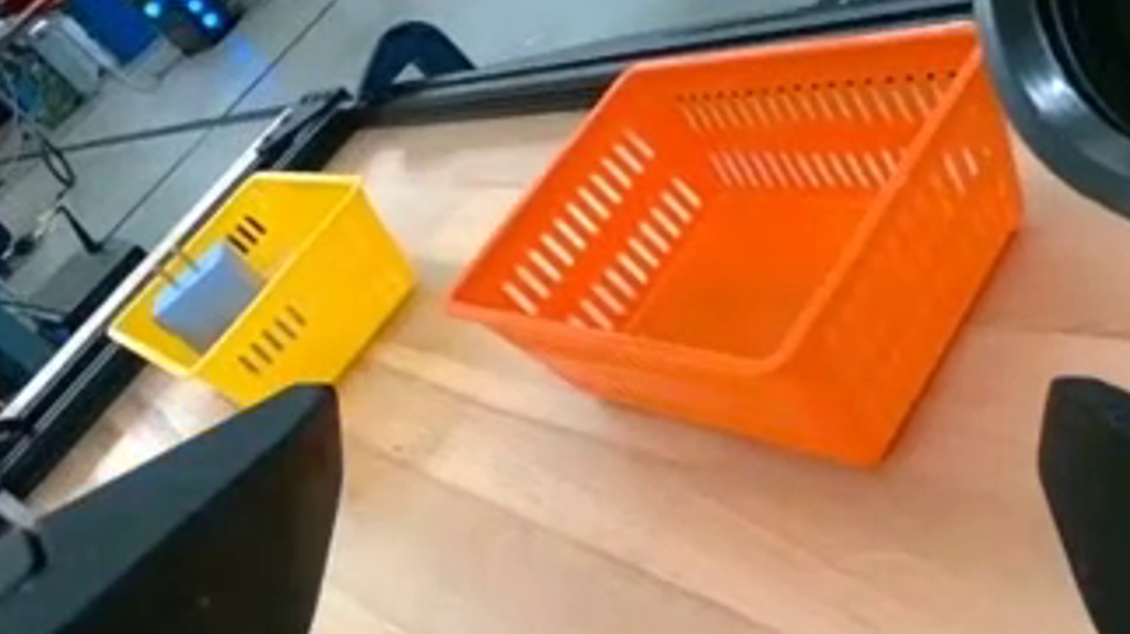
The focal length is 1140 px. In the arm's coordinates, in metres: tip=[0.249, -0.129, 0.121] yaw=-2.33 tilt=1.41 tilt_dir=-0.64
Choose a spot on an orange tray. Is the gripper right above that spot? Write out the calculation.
Orange tray: pixel (736, 260)
Going straight down, the gripper lands: below the image
Gap right in the image ≈ -0.051 m
Gap up in the image ≈ 0.229 m
Image right, in the arm's axes = (cos(yaw), sin(yaw)) = (cos(-2.33), sin(-2.33)) = (-0.688, -0.725)
Image up, in the arm's axes = (-sin(yaw), cos(yaw)) = (0.725, -0.688)
Move = gap right · image right + gap up · image up = -0.051 · (-0.688, -0.725) + 0.229 · (0.725, -0.688) = (0.201, -0.121) m
Target = tip + move = (0.249, -0.129) + (0.201, -0.121) = (0.450, -0.250) m
Length of the move = √(0.201² + (-0.121)²) = 0.235 m
Lined up (within 0.02 m)? 0.235 ≥ 0.02, so no
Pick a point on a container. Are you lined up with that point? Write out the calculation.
Container: pixel (278, 355)
Going straight down, the gripper lands: below the image
Gap right in the image ≈ -0.248 m
Gap up in the image ≈ 0.292 m
Image right, in the arm's axes = (cos(yaw), sin(yaw)) = (cos(-2.33), sin(-2.33)) = (-0.688, -0.725)
Image up, in the arm's axes = (-sin(yaw), cos(yaw)) = (0.725, -0.688)
Move = gap right · image right + gap up · image up = -0.248 · (-0.688, -0.725) + 0.292 · (0.725, -0.688) = (0.382, -0.021) m
Target = tip + move = (0.249, -0.129) + (0.382, -0.021) = (0.631, -0.150) m
Length of the move = √(0.382² + (-0.021)²) = 0.383 m
Lined up (within 0.02 m)? 0.383 ≥ 0.02, so no
